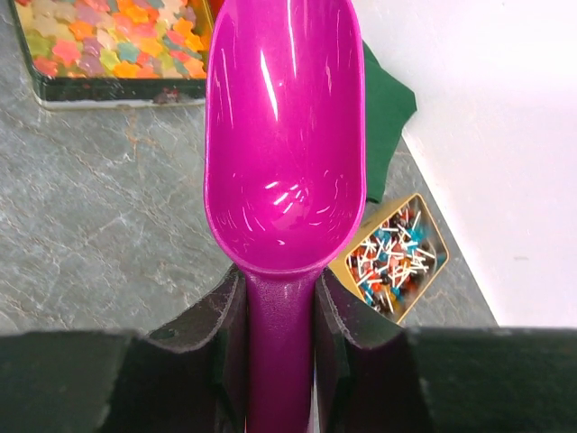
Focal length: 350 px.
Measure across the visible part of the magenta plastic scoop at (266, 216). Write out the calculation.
True span ≈ 5.4 cm
Opposite edges: (207, 216), (361, 216)
Span in the image = 361 − 207 = 154 px
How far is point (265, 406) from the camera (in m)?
0.12
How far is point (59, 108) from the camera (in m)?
0.31
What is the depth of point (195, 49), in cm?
38.7
